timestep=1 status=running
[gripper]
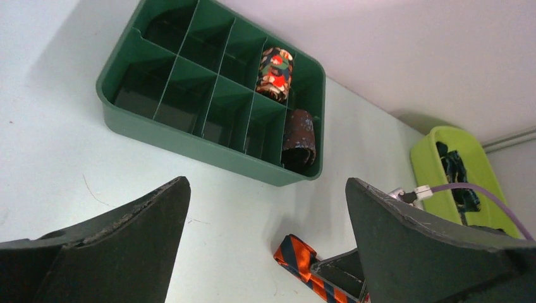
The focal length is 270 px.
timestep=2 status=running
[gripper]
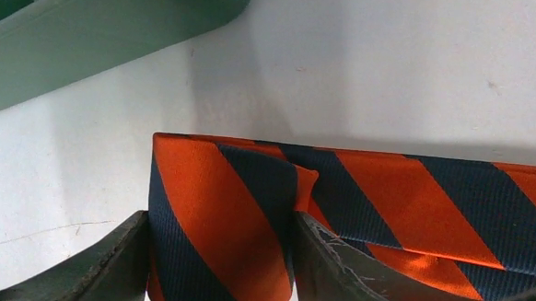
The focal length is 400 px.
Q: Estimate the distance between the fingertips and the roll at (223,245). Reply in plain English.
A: Straight-line range from the fingertips to the roll at (223,245): 1.2 in.
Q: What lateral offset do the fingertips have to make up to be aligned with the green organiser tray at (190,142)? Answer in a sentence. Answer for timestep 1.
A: The left/right displacement of the green organiser tray at (190,142) relative to the tool tip is 3.8 in left.
